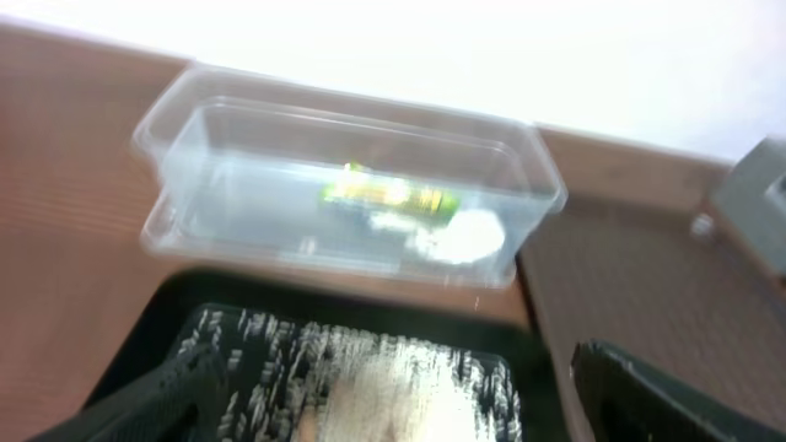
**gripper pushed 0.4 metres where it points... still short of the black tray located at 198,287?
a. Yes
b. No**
b

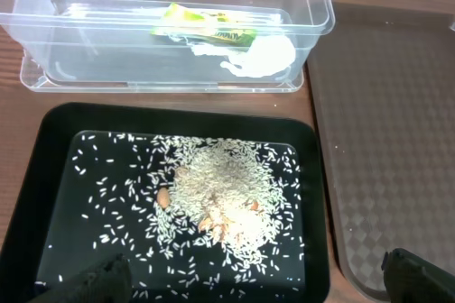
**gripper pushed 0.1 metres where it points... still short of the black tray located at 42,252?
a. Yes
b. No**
a

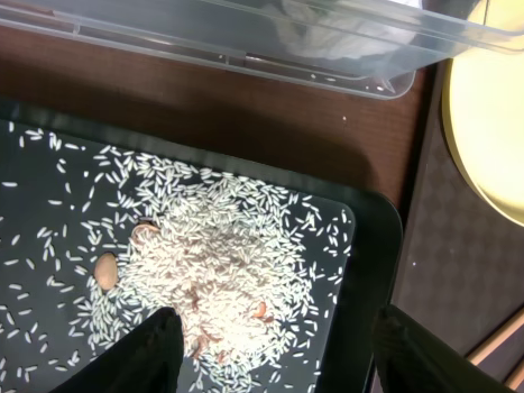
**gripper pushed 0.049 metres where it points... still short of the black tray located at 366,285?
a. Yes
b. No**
a

